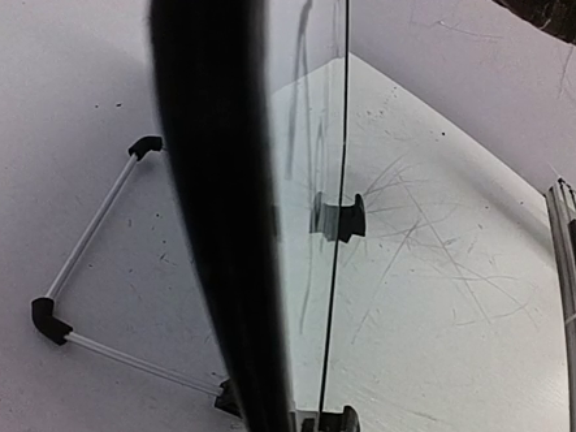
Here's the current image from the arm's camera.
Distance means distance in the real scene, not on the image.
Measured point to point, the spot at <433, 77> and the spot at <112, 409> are 0.621 meters apart.
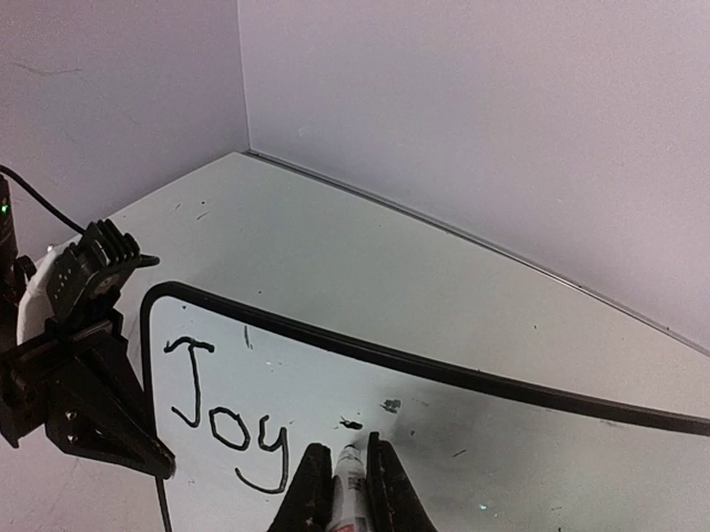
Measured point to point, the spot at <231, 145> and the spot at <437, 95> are 0.456 meters apart.
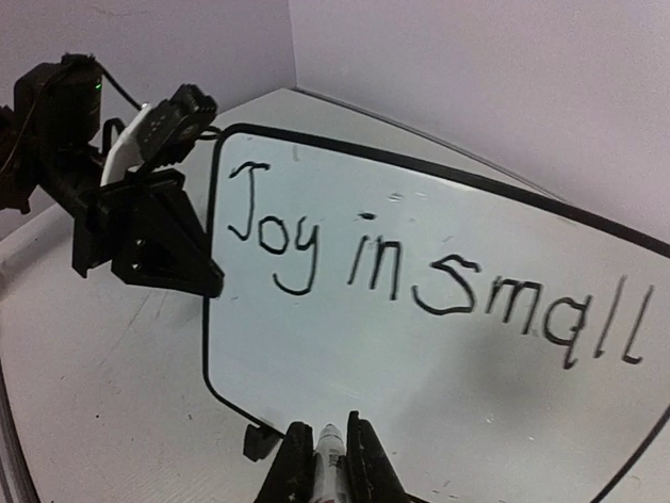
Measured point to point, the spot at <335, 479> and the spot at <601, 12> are 0.536 meters apart.
